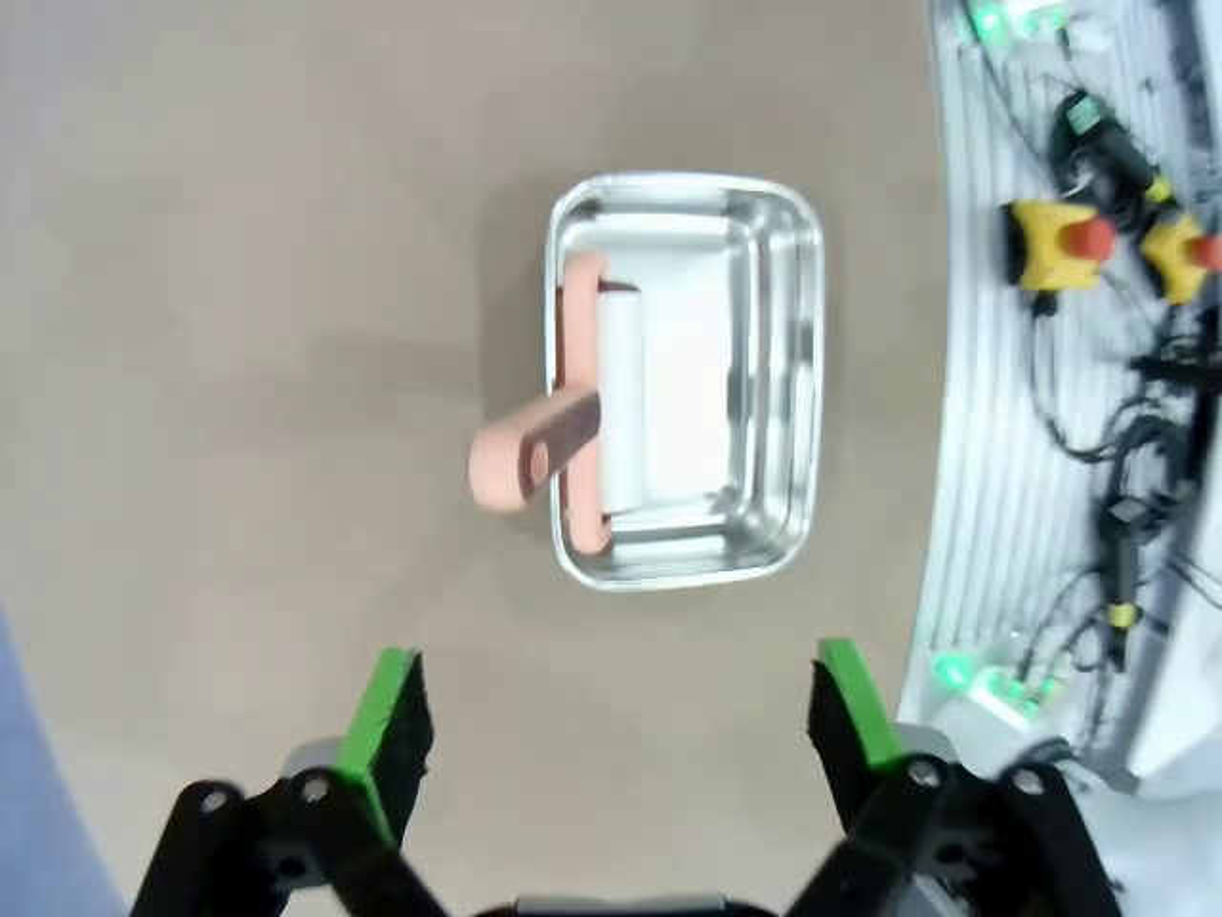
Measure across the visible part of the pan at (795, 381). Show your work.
Real size ≈ 18.7 cm
Edges: (683, 172), (683, 587)
Size in pixels = 587 - 172 = 415 px
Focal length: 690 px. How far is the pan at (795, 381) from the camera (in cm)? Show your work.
Distance from the camera = focal length · real size / size in pixels = 690 · 18.7 / 415 = 31.1 cm
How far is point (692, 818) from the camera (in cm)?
43.1
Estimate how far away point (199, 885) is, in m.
0.071
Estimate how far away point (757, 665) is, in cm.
41.1
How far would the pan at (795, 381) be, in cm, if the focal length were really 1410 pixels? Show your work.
Distance from the camera = focal length · real size / size in pixels = 1410 · 18.7 / 415 = 63.5 cm
